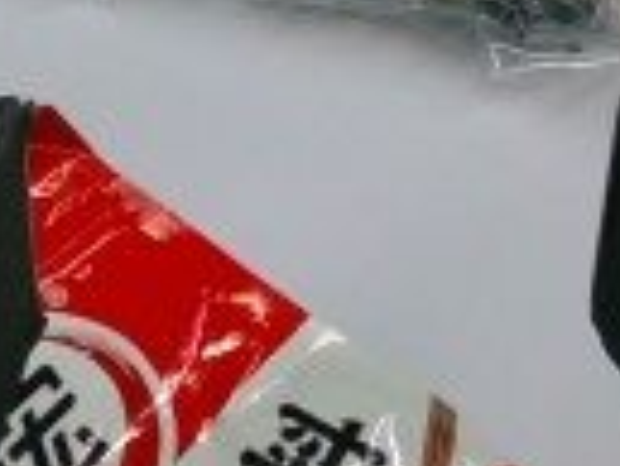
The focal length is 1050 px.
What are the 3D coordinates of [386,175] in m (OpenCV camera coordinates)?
(0.021, -0.016, 0.291)

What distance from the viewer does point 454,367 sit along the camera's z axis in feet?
0.825

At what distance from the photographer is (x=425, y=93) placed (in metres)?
0.314

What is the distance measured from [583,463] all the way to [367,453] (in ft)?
0.168

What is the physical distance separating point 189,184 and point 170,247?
27mm

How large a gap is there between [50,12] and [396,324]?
0.151 meters

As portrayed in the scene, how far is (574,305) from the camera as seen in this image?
268 mm

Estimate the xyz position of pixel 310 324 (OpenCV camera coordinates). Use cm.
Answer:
(0.0, 2.2, 25.4)

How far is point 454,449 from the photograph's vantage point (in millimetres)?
227

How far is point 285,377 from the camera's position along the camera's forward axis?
243mm

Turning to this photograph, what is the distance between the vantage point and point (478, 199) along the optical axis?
0.946ft

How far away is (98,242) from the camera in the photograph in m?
0.255

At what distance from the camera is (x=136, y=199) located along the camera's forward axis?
265mm

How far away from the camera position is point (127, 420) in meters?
0.232

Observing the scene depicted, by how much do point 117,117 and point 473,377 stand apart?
0.403ft

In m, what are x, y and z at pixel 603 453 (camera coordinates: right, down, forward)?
(0.066, 0.050, 0.241)
